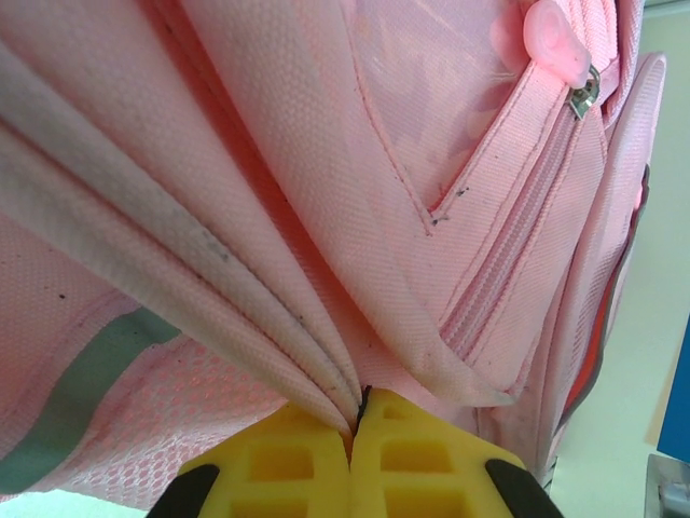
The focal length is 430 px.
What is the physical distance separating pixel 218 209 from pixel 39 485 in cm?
6.6

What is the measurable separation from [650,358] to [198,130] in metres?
0.747

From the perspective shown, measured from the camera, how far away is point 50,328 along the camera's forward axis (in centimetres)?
7.8

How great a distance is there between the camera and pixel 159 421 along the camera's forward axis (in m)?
0.089

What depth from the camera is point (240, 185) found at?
0.214 feet

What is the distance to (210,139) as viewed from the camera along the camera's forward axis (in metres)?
0.062

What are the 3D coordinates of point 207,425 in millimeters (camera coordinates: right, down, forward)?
(-30, 36, 91)

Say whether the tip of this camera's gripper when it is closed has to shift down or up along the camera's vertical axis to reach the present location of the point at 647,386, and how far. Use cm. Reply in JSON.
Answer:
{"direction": "down", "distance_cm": 15.5}

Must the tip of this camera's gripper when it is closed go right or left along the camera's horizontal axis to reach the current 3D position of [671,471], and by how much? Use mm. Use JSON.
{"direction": "right", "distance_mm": 467}

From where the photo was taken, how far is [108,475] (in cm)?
8.6

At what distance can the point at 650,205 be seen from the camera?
612 mm

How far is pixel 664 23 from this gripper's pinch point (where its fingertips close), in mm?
769

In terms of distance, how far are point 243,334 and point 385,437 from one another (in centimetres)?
2.9

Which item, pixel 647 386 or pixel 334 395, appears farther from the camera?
pixel 647 386

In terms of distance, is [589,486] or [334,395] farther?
[589,486]

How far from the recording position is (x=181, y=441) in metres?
0.091

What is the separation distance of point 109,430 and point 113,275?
47mm

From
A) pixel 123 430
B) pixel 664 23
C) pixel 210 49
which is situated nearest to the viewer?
pixel 210 49

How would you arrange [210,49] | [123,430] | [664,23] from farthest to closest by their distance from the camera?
[664,23]
[123,430]
[210,49]

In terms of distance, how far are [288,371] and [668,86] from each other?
2.461ft

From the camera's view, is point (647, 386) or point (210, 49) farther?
point (647, 386)

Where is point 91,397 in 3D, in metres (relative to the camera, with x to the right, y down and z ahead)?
(-0.050, 0.028, 0.083)

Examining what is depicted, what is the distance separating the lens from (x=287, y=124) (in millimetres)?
69

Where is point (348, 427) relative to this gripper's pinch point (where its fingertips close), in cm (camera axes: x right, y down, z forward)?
(-0.1, -0.5, -1.9)

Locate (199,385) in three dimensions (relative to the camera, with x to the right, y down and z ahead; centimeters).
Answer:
(-3.1, 2.7, 8.9)

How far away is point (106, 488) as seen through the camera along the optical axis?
0.281ft

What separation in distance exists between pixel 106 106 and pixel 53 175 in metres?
0.011
